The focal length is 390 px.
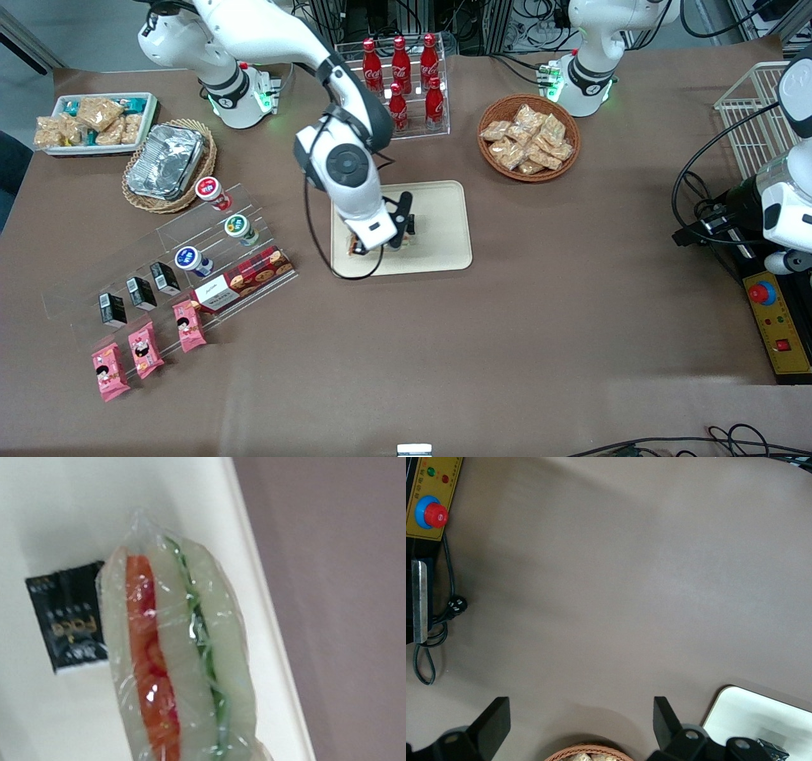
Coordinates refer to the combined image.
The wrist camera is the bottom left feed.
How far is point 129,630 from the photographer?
0.428ft

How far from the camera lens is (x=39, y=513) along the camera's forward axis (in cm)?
30.2

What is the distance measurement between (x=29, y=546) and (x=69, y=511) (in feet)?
0.134

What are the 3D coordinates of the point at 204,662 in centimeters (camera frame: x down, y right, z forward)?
(1.8, 0.1, 12.6)

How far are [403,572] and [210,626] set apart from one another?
219mm

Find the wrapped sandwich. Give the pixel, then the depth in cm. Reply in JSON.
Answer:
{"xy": [183, 699], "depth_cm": 12.1}

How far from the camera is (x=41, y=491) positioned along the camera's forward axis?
30.0 centimetres

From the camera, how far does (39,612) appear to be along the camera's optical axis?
282mm

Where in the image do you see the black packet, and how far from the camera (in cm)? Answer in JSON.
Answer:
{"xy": [71, 628], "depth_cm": 28.1}

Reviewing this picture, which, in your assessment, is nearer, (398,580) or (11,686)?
(398,580)

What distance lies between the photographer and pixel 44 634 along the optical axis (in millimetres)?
283

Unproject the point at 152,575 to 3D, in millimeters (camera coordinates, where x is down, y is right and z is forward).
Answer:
(-12, -17, 136)

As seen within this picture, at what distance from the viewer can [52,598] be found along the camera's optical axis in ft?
0.920

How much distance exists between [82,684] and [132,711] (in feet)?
0.682

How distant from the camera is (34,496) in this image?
301 mm

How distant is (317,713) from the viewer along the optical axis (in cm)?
30.6

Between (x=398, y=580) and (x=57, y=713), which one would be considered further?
(x=57, y=713)

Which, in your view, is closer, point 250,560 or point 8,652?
point 250,560

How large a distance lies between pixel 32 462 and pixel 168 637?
9.29 inches
